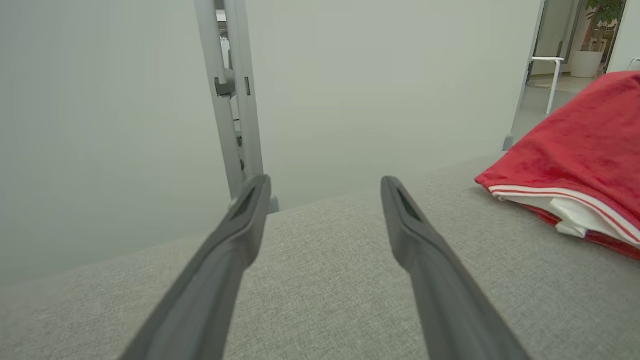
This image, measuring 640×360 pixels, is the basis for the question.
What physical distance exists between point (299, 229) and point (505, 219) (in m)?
0.227

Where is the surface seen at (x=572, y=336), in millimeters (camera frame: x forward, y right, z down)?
(177, 166, 104)

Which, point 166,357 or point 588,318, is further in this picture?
point 588,318

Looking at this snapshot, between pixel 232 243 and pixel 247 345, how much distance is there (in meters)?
0.140

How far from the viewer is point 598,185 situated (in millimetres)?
261

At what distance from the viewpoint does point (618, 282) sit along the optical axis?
0.216m

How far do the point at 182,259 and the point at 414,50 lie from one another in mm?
673

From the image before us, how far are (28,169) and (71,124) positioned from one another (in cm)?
10.3

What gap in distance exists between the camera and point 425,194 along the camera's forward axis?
14.31 inches

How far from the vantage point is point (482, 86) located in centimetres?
83.0

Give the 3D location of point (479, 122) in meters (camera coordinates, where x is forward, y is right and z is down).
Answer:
(0.893, 0.526, -0.189)

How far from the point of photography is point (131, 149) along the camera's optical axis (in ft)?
1.608

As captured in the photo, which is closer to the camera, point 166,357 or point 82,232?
point 166,357

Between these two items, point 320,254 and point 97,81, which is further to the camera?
point 97,81

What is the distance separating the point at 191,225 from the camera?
23.59 inches

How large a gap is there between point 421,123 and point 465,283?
77.4 centimetres

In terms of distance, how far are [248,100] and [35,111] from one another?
338mm

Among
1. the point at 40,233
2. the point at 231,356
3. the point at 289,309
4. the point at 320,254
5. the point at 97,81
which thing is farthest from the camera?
the point at 40,233

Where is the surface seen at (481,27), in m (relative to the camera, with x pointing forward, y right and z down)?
(0.736, 0.449, -0.423)

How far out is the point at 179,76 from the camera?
47.9cm

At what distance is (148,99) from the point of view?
47.1cm

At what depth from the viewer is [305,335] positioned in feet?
0.604

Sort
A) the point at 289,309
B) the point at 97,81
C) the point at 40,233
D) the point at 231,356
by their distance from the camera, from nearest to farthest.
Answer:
the point at 231,356, the point at 289,309, the point at 97,81, the point at 40,233
